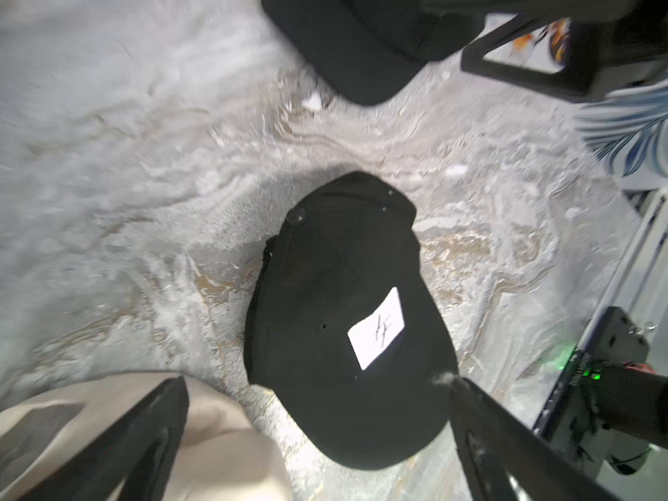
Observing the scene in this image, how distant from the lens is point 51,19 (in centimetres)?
21.1

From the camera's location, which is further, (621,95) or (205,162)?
(621,95)

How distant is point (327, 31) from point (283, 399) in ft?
1.064

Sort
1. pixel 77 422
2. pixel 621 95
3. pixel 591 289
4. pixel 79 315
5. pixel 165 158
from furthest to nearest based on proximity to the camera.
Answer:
pixel 621 95 > pixel 591 289 > pixel 165 158 > pixel 79 315 > pixel 77 422

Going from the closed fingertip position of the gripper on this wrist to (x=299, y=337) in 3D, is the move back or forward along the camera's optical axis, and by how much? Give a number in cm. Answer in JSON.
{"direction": "forward", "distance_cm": 8.1}

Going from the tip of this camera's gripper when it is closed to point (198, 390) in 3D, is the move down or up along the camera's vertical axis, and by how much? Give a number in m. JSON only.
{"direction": "down", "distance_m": 0.048}

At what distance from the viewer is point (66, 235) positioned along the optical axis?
0.202 metres

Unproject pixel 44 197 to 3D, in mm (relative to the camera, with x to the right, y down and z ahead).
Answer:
(-220, -37, 199)

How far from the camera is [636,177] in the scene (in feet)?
1.500

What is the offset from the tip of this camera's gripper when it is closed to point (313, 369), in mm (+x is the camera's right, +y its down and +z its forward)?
(-9, 29, 95)

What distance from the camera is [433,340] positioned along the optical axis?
0.280 m

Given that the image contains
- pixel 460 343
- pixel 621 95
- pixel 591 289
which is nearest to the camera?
pixel 460 343

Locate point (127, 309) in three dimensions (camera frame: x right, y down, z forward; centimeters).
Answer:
(-16.1, 4.3, 21.1)

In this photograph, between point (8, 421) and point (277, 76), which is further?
point (277, 76)

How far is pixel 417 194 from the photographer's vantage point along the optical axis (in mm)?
307

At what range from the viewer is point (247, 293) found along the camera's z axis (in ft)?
0.790

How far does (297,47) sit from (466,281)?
0.291 meters

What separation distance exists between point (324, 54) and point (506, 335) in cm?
33.9

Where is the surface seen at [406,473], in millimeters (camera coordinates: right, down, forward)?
(66, 193, 274)

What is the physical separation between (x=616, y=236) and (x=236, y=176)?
49.8 centimetres

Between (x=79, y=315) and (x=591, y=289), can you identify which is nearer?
(x=79, y=315)

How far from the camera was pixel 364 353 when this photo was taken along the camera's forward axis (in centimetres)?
21.4

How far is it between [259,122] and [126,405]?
0.766 ft

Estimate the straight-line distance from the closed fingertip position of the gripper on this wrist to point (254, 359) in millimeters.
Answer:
95

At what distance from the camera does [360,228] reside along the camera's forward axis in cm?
20.6

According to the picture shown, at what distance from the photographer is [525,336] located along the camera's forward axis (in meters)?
0.333

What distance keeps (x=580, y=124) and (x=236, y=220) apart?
1.781 feet
